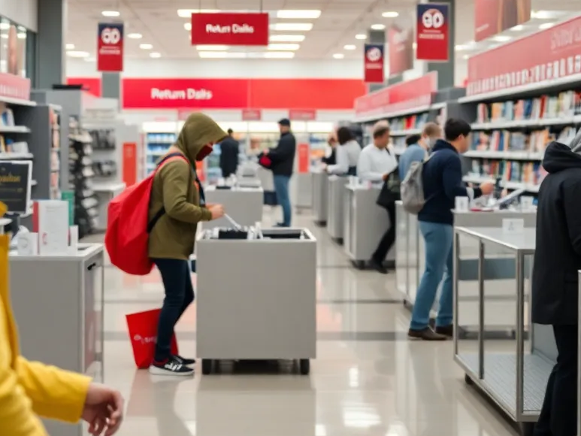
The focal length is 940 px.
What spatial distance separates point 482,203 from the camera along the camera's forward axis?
7.23m

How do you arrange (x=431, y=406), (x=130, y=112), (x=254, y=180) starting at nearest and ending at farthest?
(x=431, y=406) < (x=254, y=180) < (x=130, y=112)

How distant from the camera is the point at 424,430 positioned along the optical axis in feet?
16.2

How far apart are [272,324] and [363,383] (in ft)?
2.24

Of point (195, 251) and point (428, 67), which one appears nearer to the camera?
point (195, 251)

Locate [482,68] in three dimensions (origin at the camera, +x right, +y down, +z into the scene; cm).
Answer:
(241, -188, 1184)

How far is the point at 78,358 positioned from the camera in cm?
411

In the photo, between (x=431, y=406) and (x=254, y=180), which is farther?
(x=254, y=180)

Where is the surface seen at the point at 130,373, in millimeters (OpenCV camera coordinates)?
(-1034, 1002, 6064)

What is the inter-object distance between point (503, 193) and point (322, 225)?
25.9 ft

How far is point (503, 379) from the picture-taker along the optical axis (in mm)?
5275

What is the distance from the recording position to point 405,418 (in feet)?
16.9

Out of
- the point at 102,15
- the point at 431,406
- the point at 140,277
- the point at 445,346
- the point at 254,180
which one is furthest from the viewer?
the point at 102,15

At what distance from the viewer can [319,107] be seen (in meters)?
27.5

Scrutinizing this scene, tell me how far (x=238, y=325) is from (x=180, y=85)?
22057mm

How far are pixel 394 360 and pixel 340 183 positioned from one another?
23.3 ft

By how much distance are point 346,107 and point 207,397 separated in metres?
22.4

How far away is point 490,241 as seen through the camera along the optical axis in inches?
201

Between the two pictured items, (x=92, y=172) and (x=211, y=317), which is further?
(x=92, y=172)

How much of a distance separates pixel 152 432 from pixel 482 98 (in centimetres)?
767

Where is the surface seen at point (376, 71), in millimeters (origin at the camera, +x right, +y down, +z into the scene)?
(1696, -2887, 18502)

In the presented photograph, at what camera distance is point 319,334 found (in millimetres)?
7490

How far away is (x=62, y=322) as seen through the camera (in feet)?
13.4
